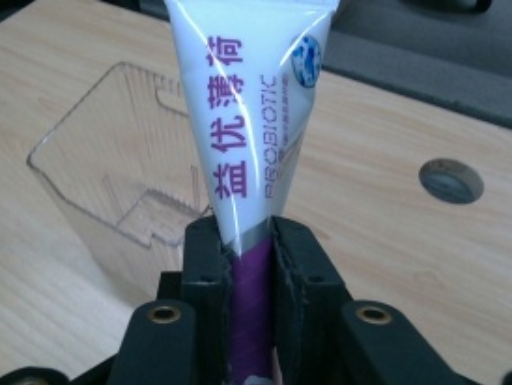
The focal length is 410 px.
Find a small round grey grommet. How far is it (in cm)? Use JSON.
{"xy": [451, 178], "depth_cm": 33.7}
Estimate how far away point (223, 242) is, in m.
0.093
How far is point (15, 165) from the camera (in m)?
0.370
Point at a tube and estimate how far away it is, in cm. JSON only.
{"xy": [247, 103], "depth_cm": 9.1}
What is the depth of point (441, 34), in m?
1.470
